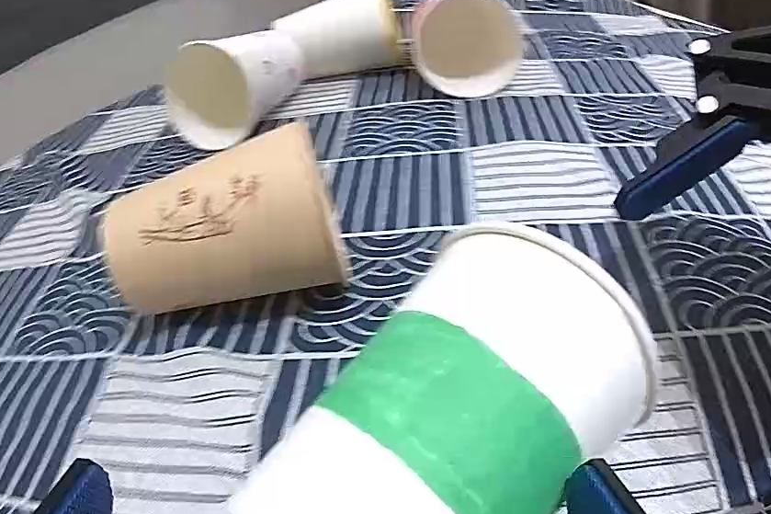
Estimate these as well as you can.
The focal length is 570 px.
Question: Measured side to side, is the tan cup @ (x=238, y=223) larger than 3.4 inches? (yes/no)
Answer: no

